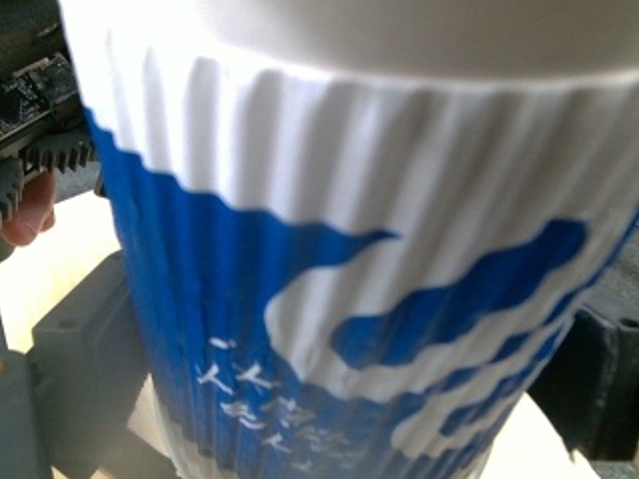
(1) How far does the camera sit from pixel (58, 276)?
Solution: 45.2 cm.
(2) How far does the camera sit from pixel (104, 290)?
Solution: 6.9 cm.
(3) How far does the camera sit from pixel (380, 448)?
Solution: 6.1 cm.
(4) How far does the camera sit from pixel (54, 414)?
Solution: 5.8 cm.
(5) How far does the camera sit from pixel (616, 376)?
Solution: 6.8 cm.
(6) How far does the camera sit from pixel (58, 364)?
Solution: 5.9 cm.
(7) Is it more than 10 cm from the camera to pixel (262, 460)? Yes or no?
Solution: No.
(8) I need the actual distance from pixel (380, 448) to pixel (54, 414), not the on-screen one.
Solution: 4.6 cm.
